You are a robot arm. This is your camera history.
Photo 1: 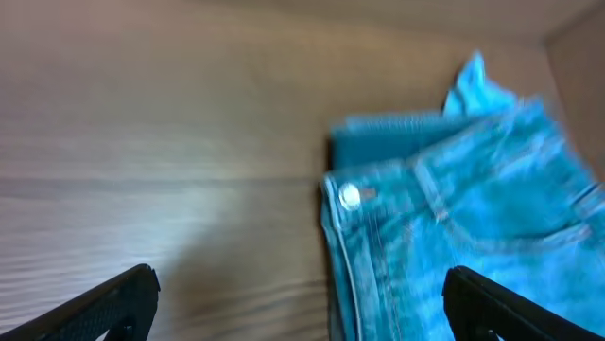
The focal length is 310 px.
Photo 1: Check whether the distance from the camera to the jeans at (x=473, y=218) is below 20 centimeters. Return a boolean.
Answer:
False
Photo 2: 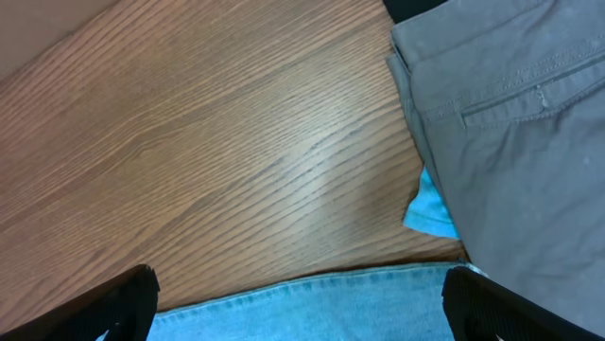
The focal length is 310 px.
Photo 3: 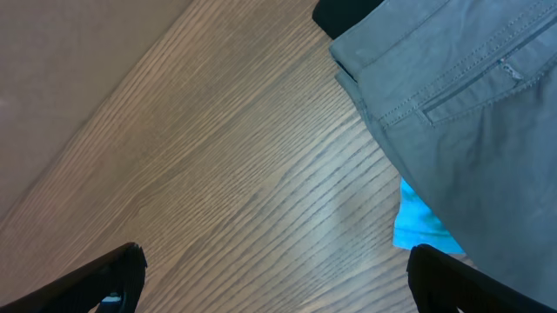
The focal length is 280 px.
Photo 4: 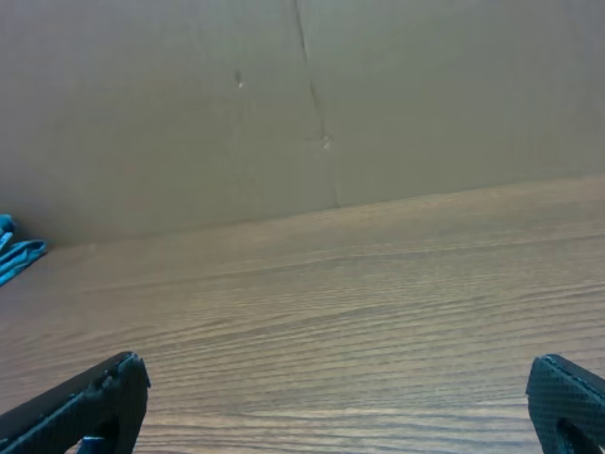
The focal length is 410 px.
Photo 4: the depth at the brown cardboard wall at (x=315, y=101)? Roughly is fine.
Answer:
Approx. 57 centimeters.
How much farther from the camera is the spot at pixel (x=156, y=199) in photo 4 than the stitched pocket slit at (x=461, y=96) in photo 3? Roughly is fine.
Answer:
47 centimeters.
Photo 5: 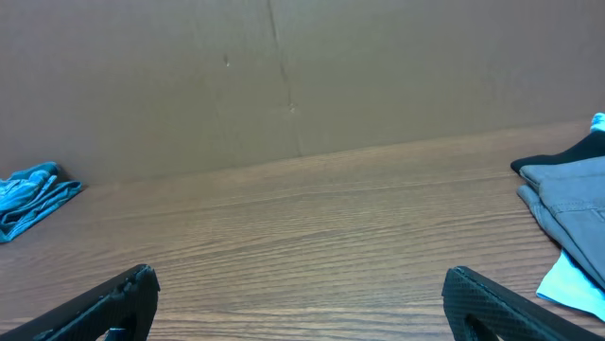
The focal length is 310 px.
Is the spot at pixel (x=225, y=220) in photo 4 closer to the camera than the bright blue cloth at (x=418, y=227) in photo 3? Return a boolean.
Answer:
False
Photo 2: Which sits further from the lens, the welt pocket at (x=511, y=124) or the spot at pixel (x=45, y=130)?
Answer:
The spot at pixel (x=45, y=130).
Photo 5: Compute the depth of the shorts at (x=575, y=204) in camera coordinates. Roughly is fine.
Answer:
Approx. 32 centimeters.
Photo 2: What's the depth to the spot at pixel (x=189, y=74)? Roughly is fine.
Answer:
Approx. 35 centimeters.
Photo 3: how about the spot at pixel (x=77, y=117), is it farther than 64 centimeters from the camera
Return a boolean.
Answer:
False
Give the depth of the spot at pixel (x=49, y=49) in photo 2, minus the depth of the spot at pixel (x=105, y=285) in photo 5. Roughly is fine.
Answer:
31 centimeters.
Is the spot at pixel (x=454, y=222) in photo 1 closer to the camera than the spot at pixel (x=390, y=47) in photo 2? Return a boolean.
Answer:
True
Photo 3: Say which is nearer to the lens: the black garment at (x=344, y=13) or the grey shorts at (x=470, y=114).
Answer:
The grey shorts.
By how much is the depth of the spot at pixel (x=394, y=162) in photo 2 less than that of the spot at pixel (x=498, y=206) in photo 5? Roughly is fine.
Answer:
6 centimeters.
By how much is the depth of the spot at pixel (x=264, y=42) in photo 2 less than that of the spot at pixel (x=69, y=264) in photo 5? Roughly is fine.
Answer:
13 centimeters.
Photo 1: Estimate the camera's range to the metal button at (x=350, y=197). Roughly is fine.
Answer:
Approx. 22 centimeters.
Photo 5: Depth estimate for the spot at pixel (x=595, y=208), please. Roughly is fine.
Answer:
Approx. 31 centimeters.
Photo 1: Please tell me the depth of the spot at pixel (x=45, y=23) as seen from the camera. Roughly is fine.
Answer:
Approx. 23 centimeters.
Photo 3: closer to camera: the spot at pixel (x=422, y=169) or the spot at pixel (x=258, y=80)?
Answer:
The spot at pixel (x=422, y=169).
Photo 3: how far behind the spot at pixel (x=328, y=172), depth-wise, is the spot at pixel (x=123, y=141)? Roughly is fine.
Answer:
Approx. 11 centimeters.
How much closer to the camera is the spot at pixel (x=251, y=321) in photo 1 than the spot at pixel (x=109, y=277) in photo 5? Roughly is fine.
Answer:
20 centimeters.
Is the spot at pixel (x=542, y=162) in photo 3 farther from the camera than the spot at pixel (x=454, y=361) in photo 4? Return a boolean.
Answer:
False
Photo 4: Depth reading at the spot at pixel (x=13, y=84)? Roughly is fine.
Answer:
Approx. 64 centimeters.
